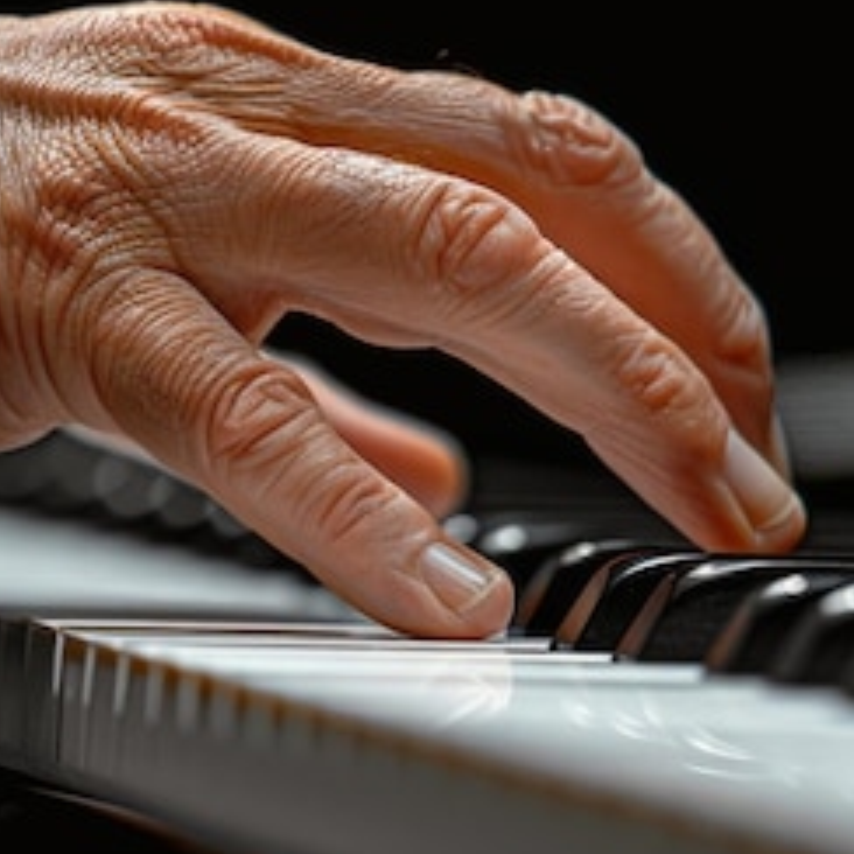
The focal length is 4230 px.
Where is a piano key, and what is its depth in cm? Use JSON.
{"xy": [694, 607], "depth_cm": 59.5}
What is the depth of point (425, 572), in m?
0.631
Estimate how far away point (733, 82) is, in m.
0.802
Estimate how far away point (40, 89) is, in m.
0.712
